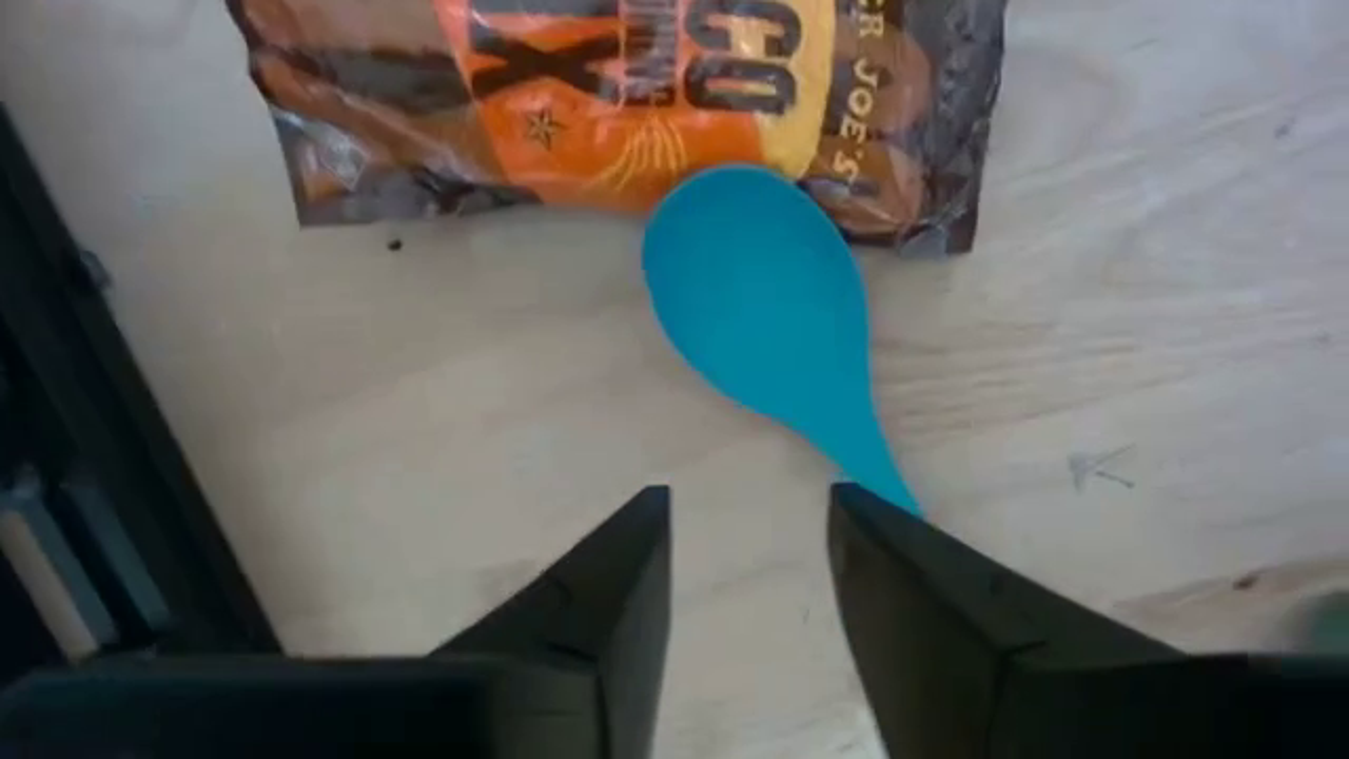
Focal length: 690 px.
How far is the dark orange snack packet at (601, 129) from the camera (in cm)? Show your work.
Physical size ~ 12.4 cm
Edges: (277, 129), (987, 129)
Apparent size = 987 - 277 = 710 px
Depth = focal length * physical size / apparent size = 690 * 12.4 / 710 = 12.1 cm
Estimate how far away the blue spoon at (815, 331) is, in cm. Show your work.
Physical size ~ 3.2 cm
Edges: (745, 403), (862, 285)
Apparent size = sqrt((862 - 745)**2 + (403 - 285)**2) = 166 px
Depth = focal length * physical size / apparent size = 690 * 3.2 / 166 = 13.3 cm
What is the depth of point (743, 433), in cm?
14.3
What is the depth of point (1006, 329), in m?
0.13
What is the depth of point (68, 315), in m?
0.12
